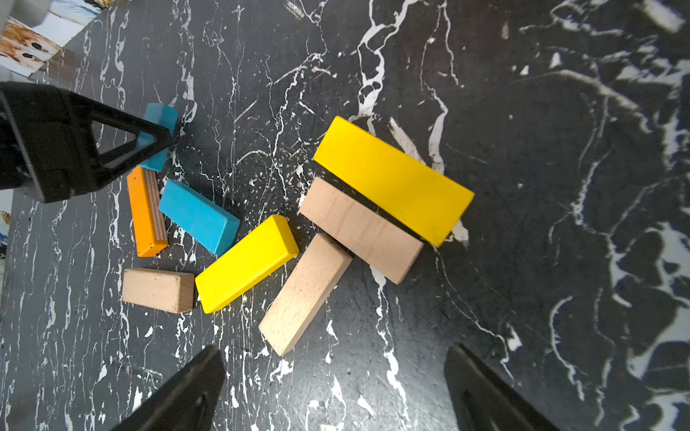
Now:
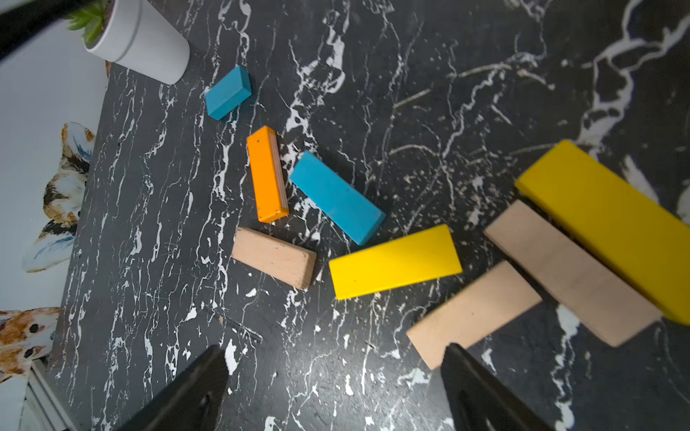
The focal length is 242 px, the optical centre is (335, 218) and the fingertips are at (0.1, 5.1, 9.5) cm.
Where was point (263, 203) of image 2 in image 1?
[141, 239]
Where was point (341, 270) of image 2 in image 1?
[204, 283]
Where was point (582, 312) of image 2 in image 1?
[371, 260]
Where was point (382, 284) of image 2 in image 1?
[237, 285]
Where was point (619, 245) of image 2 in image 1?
[383, 192]
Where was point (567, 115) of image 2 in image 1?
[349, 96]
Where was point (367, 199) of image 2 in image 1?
[225, 210]
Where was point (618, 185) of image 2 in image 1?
[373, 143]
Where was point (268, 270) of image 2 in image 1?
[152, 304]
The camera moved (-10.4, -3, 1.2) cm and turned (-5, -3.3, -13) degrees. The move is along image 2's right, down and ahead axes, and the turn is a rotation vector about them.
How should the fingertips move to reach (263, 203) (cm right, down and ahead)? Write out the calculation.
Same point in image 1: (141, 239)
Lens distortion: small
Without the rotation = (141, 239) rotated by (5, 3.3, 13) degrees = (165, 177)
Parallax in x = 165 - 263 = -98 px
Pixels from centre = 165 - 335 = -170 px
Depth = (focal length * move right - pixels from centre * move ahead) / parallax = (242 * (-10.4) - (-170) * 1.2) / (-98) = (-2516.8 - (-204)) / (-98) = -2312.8 / (-98) = 23.6 cm
Right of the camera: about -7.0 cm
Down from the camera: about -1.3 cm
Offset = (right, down, depth) - fingertips = (-7.0, -1.3, 23.6) - (0.1, 5.1, 9.5) = (-7.1, -6.4, 14.1) cm
Between the fingers? no
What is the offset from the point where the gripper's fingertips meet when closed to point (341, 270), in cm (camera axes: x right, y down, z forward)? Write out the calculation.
Same point in image 1: (204, 283)
Lens distortion: small
Without the rotation = (204, 283) rotated by (5, 3.3, 13) degrees = (215, 231)
Parallax in x = 215 - 341 = -126 px
Pixels from centre = 215 - 335 = -120 px
Depth = (focal length * move right - pixels from centre * move ahead) / parallax = (242 * (-10.4) - (-120) * 1.2) / (-126) = (-2516.8 - (-144)) / (-126) = -2372.8 / (-126) = 18.8 cm
Right of the camera: about 0.5 cm
Down from the camera: about 3.8 cm
Offset = (right, down, depth) - fingertips = (0.5, 3.8, 18.8) - (0.1, 5.1, 9.5) = (0.4, -1.3, 9.3) cm
Between the fingers? no
